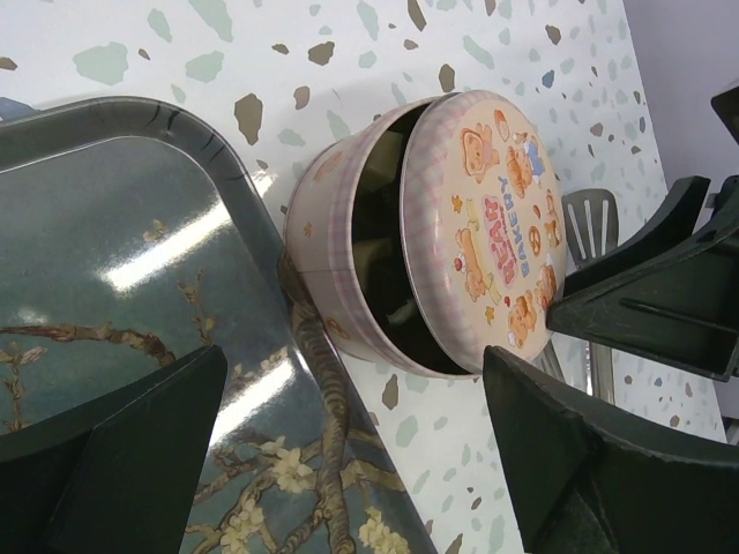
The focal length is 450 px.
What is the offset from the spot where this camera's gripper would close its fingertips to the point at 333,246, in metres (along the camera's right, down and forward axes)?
(-0.010, -0.038, 0.036)

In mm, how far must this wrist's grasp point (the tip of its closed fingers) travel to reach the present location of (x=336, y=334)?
70

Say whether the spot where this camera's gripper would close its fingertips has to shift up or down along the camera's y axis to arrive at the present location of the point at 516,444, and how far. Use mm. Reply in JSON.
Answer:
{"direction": "down", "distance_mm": 17}

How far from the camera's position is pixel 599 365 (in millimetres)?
378

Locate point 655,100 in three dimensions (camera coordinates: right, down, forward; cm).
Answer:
(27.7, -17.9, 44.3)

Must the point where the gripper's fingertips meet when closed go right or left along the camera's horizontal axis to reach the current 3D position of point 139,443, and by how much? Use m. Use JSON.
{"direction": "left", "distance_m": 0.041}

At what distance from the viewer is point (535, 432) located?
10.2 centimetres

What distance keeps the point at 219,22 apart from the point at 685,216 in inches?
10.55

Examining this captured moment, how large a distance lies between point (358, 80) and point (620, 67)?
29.6cm

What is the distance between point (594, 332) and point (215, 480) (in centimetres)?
19.6

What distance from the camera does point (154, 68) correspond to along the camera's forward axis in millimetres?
197

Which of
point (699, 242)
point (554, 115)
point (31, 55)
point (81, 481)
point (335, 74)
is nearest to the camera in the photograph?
point (81, 481)

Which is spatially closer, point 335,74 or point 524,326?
point 524,326

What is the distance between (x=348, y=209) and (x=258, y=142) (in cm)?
8.0

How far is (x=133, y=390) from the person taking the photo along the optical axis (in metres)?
0.10

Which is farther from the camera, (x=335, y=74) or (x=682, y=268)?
(x=335, y=74)

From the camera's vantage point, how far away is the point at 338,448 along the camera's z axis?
0.792 feet

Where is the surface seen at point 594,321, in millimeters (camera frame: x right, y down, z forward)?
(109, 21, 225)

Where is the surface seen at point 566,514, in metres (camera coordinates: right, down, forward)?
(0.037, 0.045, 0.086)

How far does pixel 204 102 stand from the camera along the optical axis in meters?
0.21

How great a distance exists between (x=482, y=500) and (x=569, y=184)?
0.25 m

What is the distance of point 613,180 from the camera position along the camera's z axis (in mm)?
403

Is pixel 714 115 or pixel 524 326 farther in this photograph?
pixel 714 115

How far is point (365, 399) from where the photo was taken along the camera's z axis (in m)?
0.26

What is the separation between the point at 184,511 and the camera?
115mm

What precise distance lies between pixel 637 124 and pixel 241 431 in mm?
441

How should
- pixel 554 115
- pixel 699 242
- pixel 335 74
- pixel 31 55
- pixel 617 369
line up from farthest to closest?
pixel 617 369
pixel 554 115
pixel 335 74
pixel 699 242
pixel 31 55
